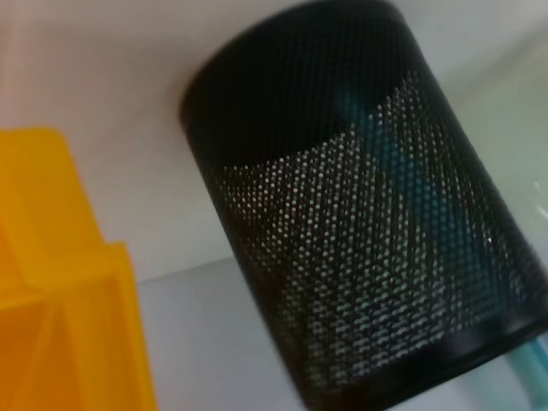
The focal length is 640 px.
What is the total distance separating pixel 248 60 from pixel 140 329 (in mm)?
85

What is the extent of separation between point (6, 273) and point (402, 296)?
0.286 feet

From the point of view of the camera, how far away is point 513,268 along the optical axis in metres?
0.156

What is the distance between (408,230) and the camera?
15.9cm

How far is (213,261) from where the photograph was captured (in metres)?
0.370

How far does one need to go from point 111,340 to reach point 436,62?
0.175 m

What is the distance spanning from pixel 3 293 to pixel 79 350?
0.060 ft

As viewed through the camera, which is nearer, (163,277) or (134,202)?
(134,202)

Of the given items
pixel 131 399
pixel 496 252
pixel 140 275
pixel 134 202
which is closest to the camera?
pixel 131 399

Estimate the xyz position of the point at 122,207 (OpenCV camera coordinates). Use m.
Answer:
(-0.058, 0.001, 0.251)

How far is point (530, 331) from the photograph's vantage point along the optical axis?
147 mm

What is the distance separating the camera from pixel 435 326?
0.149 m

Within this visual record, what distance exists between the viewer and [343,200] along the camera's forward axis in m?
0.165

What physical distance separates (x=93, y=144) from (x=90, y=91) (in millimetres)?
29

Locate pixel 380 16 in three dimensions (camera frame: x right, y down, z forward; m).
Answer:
(0.031, -0.054, 0.184)

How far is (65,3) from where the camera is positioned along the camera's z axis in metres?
0.142

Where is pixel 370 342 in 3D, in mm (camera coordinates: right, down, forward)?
(23, 33, 154)

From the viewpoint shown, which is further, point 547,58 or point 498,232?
point 547,58

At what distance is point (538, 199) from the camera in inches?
16.17

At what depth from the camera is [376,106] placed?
17.0 centimetres

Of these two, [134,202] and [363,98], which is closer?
[363,98]

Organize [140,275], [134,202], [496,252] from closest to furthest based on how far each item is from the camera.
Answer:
[496,252] → [134,202] → [140,275]

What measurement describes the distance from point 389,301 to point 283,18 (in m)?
0.081
